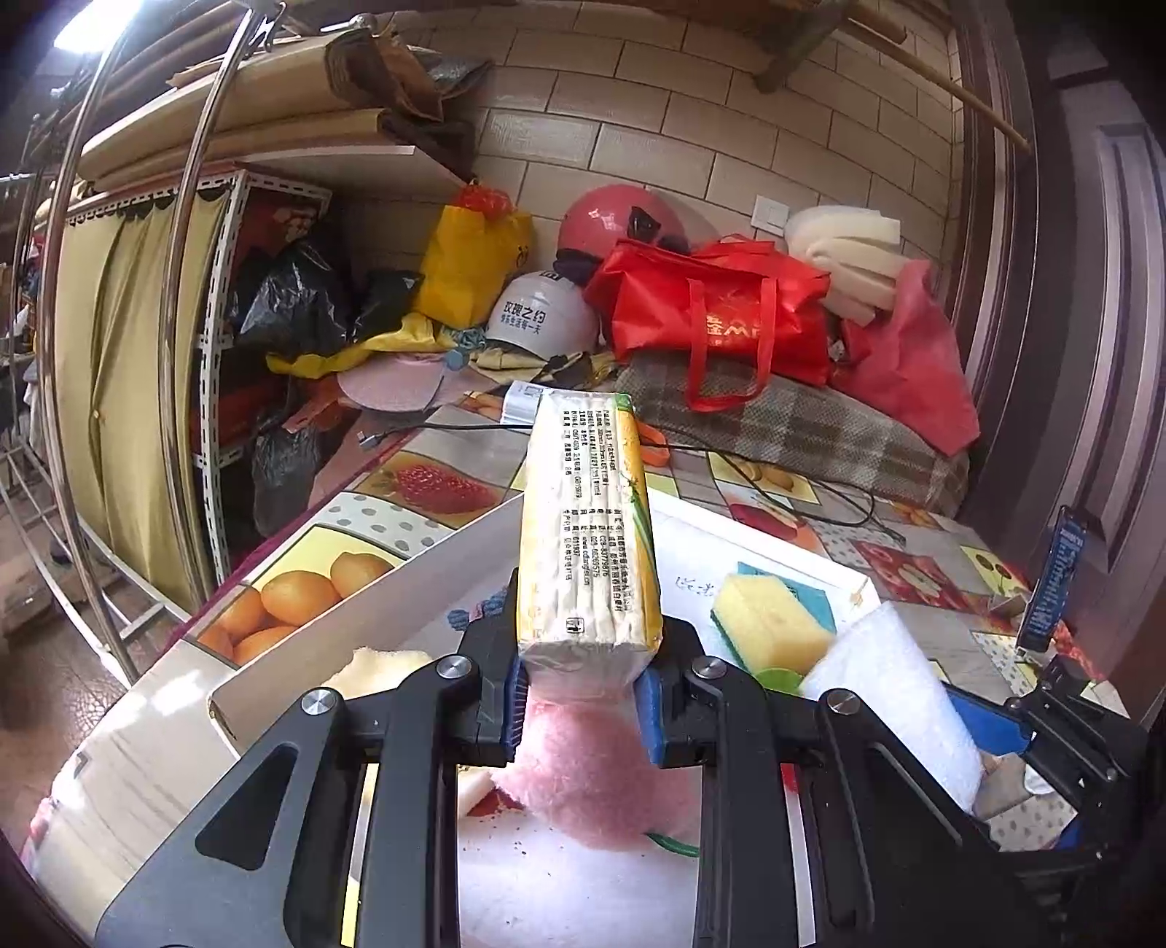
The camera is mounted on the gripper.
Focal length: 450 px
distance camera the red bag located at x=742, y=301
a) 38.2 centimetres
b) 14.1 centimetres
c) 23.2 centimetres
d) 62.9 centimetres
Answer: d
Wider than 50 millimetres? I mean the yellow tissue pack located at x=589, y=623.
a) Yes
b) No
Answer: b
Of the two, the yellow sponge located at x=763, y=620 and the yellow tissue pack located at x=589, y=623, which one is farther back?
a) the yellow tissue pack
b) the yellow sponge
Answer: b
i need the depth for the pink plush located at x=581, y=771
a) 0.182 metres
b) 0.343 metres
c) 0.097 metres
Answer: c
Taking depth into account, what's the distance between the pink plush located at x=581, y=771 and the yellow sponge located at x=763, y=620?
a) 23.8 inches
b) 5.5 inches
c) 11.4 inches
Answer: b
